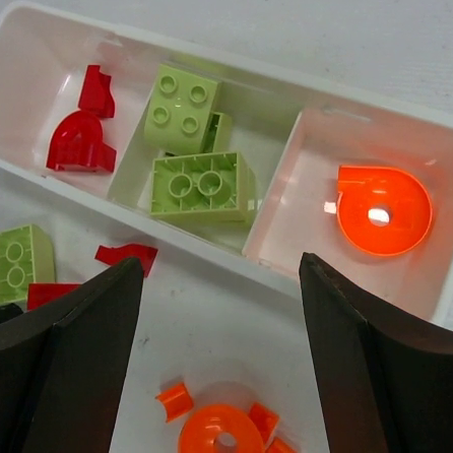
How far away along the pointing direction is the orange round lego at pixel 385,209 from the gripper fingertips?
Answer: about 0.058 m
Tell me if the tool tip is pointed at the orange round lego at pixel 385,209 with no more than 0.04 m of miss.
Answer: no
